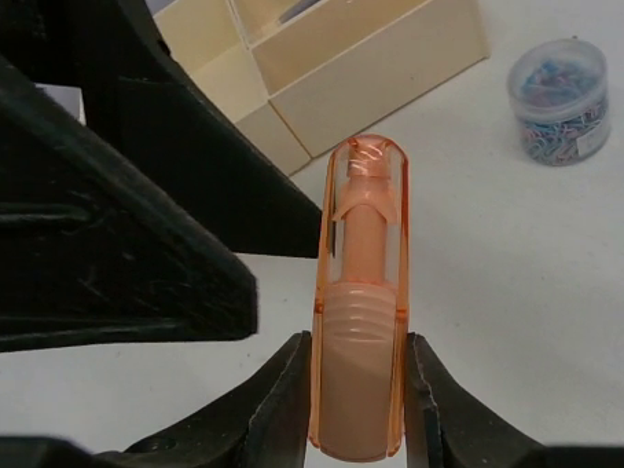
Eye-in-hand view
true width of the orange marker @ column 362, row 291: 2.4cm.
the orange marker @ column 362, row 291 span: 8.1cm.
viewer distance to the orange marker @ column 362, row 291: 13.6cm.
